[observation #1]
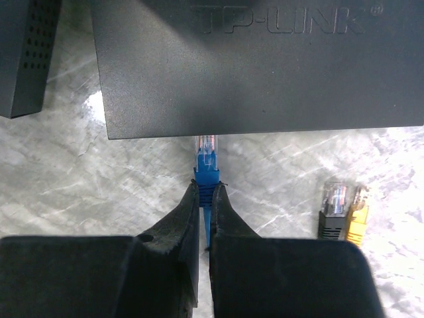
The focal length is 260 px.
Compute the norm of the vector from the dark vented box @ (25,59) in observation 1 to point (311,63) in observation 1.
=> The real-world distance between the dark vented box @ (25,59) in observation 1 and point (311,63) in observation 1 is approximately 12.4 cm.
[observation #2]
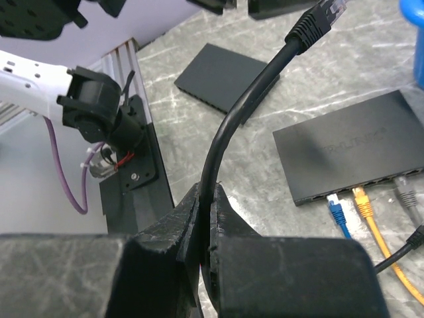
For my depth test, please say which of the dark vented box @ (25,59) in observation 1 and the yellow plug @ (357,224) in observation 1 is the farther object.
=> Of the dark vented box @ (25,59) in observation 1 and the yellow plug @ (357,224) in observation 1, the one farther from the camera is the yellow plug.
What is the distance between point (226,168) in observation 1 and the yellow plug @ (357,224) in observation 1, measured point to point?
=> The real-world distance between point (226,168) in observation 1 and the yellow plug @ (357,224) in observation 1 is approximately 9.0 cm.
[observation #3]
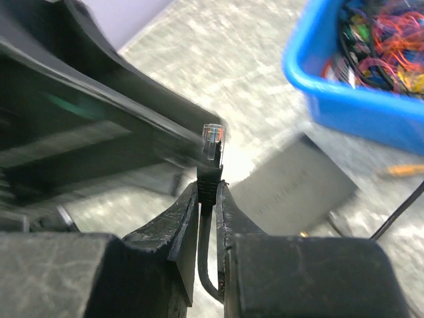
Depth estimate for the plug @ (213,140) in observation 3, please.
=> The estimated depth of the plug @ (213,140) in observation 3 from the camera is 13.1 cm.
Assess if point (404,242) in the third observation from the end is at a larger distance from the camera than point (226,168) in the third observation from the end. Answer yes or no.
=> yes
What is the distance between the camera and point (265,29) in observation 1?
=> The estimated depth of point (265,29) in observation 1 from the camera is 11.0 cm.
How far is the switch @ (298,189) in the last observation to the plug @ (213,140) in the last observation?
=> Measured point to point, the switch @ (298,189) in the last observation and the plug @ (213,140) in the last observation are 22.2 cm apart.
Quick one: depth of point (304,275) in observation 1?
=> Measured from the camera, point (304,275) in observation 1 is 3.1 cm away.
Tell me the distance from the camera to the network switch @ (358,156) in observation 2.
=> The network switch @ (358,156) in observation 2 lies at roughly 29.7 cm from the camera.
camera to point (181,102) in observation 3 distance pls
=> Point (181,102) in observation 3 sits 14.3 cm from the camera.
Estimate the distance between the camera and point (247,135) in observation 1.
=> Point (247,135) in observation 1 sits 15.1 cm from the camera.
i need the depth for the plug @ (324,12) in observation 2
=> The distance between the lens and the plug @ (324,12) in observation 2 is 12.3 cm.
